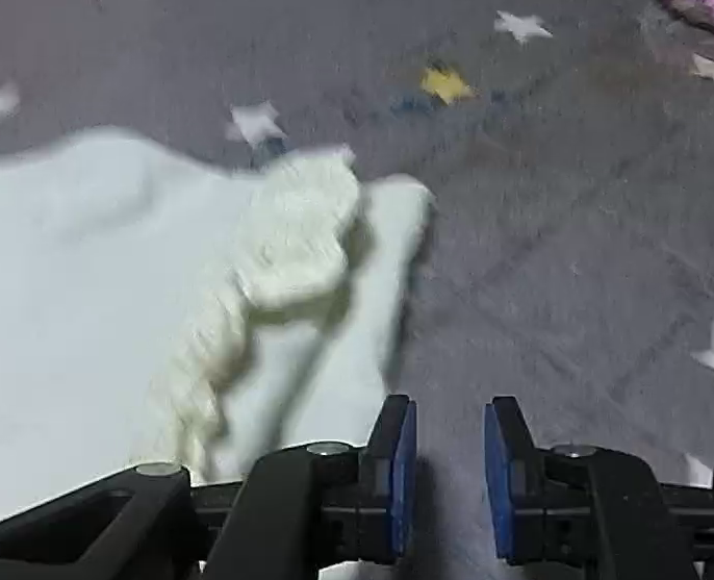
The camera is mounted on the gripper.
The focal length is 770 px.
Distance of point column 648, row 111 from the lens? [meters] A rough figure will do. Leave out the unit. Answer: 0.28
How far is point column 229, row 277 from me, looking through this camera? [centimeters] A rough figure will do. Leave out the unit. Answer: 21
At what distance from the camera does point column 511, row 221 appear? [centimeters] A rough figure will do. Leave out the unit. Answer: 24
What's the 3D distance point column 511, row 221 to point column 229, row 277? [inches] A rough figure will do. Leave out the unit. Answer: 4
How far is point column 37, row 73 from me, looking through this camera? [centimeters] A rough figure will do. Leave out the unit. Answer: 33
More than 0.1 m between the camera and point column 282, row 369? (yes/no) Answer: Yes.
